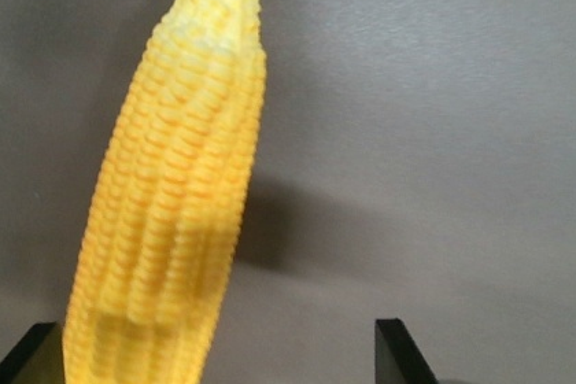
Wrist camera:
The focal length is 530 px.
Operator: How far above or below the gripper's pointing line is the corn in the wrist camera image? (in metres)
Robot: 0.034 m up
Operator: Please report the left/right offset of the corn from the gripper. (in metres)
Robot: 0.015 m left
